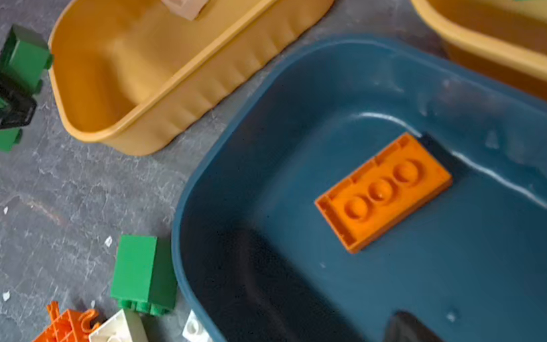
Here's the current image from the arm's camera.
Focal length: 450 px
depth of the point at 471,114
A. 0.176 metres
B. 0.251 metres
B. 0.251 metres
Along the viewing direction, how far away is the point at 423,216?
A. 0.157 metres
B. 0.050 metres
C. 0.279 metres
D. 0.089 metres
C. 0.279 metres
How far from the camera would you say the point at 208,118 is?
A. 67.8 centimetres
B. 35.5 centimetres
B. 35.5 centimetres
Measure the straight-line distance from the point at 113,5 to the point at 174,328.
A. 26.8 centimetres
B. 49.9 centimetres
A. 26.8 centimetres
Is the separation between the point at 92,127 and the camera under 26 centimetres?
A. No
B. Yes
A. No
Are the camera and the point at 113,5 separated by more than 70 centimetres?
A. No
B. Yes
A. No
